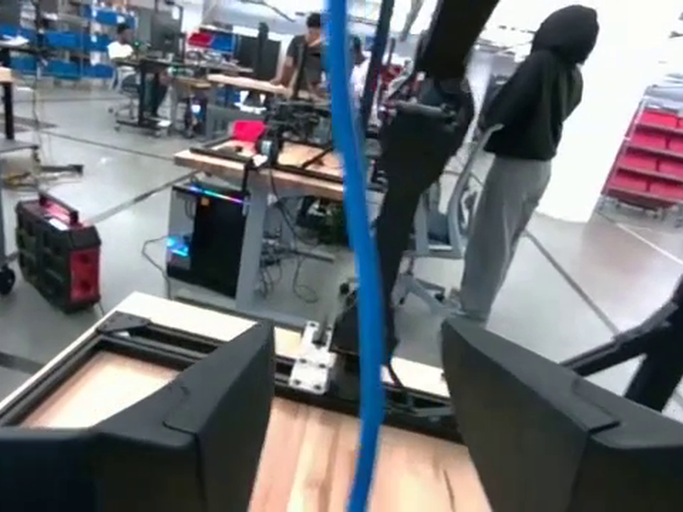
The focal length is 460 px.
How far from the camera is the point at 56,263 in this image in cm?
196.2

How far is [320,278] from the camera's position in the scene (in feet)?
9.532

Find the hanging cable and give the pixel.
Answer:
(360, 285)

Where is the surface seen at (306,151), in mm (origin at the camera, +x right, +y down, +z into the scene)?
(-185, -543, 2396)

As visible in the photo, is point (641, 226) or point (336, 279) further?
point (641, 226)

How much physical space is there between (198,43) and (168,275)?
381.2 cm

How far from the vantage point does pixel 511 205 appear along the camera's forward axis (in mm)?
2377

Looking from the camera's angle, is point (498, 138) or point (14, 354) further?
point (498, 138)

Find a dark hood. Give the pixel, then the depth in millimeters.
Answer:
[567,33], 2110 millimeters

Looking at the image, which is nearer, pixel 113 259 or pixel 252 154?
pixel 252 154

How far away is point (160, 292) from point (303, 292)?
2.627 ft

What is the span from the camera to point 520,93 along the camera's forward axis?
7.117 ft

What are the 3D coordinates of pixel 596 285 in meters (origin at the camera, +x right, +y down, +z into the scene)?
(2.074, 0.240, 3.874)

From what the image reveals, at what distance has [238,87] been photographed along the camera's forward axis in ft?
14.211

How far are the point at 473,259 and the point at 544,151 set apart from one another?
0.655 m

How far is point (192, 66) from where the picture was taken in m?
5.249

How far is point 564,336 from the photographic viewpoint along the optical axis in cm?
285.4

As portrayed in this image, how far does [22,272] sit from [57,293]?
1.121 feet

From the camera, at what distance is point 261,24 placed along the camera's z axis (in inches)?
196.58
